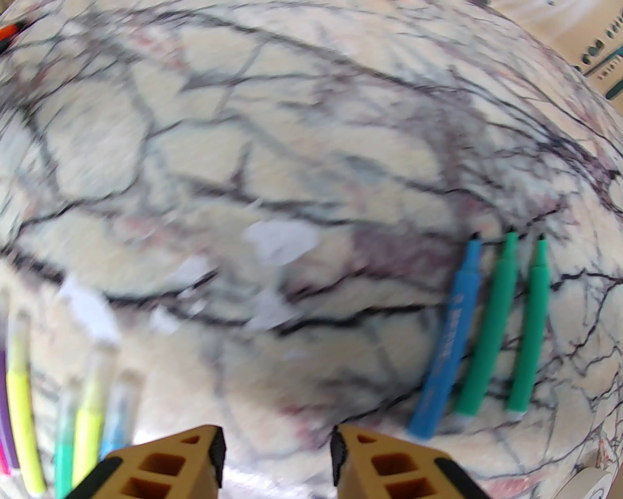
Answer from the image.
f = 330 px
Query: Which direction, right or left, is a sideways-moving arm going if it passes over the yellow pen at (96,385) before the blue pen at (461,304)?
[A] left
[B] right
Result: [B] right
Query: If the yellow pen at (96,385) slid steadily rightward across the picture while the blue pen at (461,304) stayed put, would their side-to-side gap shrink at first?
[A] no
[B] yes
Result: [B] yes
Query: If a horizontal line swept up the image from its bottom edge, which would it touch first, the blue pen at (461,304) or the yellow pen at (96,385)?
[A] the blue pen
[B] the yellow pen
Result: [B] the yellow pen
